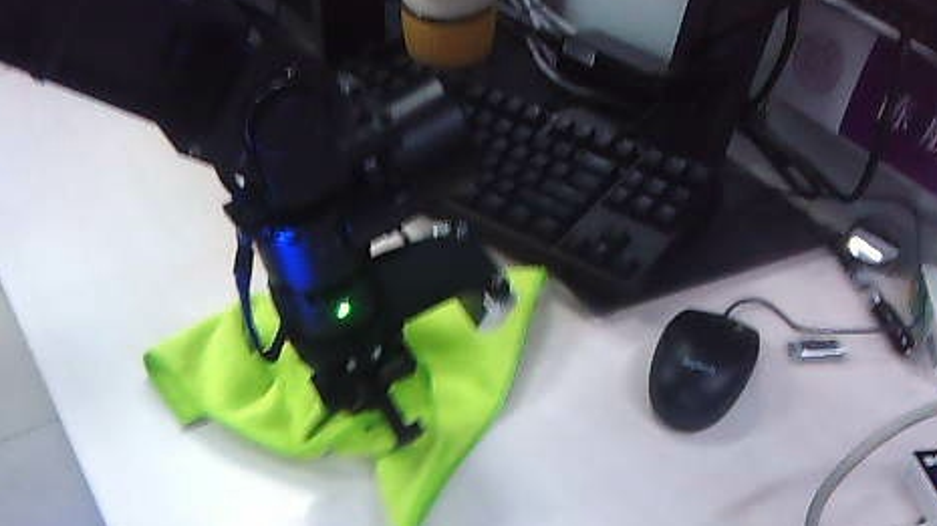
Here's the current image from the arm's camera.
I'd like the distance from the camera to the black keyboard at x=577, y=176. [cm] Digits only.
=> 70.8
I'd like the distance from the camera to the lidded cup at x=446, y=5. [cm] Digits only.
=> 79.4
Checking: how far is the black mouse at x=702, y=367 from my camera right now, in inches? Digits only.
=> 23.3
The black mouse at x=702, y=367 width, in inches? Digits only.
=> 2.4
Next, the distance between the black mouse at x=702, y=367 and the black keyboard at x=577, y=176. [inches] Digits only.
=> 7.7
